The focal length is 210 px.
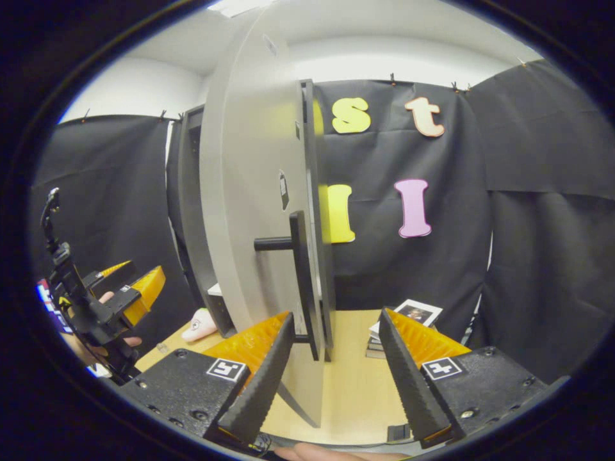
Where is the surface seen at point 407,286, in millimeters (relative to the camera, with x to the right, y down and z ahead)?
(506, 316, 955)

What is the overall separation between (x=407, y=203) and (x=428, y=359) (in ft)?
3.266

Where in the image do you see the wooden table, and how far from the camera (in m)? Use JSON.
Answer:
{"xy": [350, 390], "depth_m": 0.419}

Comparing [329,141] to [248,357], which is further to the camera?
[329,141]

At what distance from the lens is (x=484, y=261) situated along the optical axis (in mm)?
851

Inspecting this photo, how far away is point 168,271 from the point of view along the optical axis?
100.7 centimetres

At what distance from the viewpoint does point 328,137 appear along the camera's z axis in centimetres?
97.1

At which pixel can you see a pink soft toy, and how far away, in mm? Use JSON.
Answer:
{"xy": [200, 325], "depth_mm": 698}

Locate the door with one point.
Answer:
(248,211)

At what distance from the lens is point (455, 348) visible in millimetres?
71

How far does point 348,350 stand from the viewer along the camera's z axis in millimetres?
605

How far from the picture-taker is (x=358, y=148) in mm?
964

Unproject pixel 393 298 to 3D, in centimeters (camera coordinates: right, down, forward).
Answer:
(44.1, 39.1, 96.7)

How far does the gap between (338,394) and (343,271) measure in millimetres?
659

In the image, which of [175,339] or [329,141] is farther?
[329,141]

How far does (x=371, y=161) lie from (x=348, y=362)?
3.233 ft

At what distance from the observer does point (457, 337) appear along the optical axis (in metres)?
0.916

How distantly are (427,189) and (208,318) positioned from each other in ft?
3.999

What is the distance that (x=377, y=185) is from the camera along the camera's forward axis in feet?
3.165

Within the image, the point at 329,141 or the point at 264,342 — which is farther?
the point at 329,141
